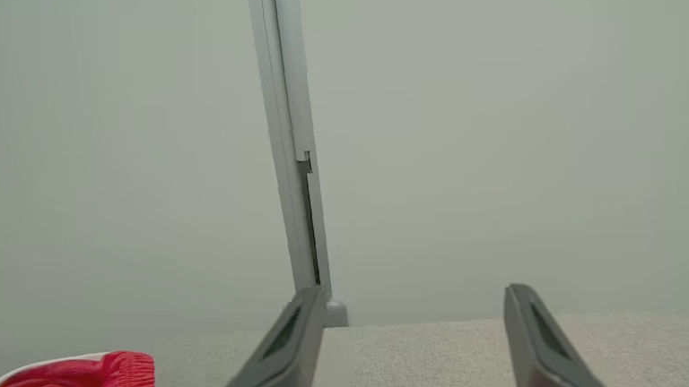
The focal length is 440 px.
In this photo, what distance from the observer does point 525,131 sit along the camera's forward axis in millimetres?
675

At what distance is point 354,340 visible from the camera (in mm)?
424

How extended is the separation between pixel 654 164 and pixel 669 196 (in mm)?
66

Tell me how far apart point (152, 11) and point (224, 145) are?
209 mm

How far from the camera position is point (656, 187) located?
678 mm

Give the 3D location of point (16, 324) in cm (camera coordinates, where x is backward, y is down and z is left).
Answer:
(-84.4, 23.7, 58.6)

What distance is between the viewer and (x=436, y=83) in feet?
2.200

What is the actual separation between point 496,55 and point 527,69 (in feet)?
0.172

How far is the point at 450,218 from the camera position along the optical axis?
0.724 meters

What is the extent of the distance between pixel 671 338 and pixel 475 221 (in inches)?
14.60

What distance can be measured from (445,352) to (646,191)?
1.735 ft

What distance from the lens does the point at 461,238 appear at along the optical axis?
2.401ft

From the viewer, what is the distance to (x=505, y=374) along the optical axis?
1.119 ft

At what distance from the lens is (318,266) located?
0.771 meters

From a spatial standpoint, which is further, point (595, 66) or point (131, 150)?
point (131, 150)

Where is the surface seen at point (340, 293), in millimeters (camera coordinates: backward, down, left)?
(-776, 177, 8)

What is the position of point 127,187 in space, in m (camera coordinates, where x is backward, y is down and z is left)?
(-0.757, -0.007, 0.344)

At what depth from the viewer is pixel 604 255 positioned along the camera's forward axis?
717 mm

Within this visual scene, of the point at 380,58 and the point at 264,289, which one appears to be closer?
the point at 380,58

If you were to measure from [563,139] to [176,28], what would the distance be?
60.4 cm
